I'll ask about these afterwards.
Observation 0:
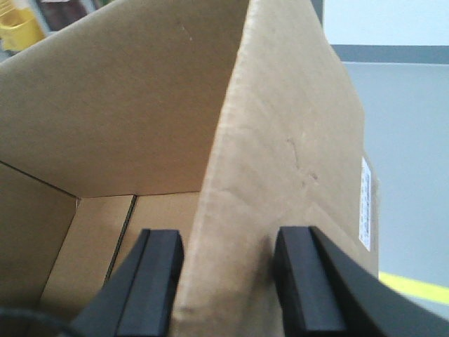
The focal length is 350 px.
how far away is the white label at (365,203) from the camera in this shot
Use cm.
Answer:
22.8
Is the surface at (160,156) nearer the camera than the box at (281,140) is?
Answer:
no
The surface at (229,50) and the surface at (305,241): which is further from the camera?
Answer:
surface at (229,50)
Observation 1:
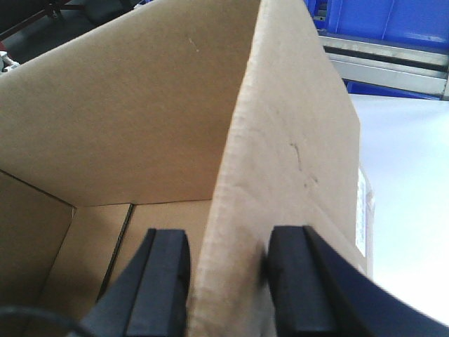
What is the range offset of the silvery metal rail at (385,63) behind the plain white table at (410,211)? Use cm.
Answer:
17.9
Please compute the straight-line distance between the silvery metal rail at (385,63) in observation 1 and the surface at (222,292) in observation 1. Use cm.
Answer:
74.7
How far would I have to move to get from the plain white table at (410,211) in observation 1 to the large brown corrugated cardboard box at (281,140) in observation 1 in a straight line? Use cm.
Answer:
49.5
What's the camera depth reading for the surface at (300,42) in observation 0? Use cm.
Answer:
15.2
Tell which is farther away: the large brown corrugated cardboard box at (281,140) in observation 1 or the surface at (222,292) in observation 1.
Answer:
large brown corrugated cardboard box at (281,140) in observation 1
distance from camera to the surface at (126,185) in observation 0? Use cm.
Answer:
39.2
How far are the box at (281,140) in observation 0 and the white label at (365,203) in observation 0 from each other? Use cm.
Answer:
13.0
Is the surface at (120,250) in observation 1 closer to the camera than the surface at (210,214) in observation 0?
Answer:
no
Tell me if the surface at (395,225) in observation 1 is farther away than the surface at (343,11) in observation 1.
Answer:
no
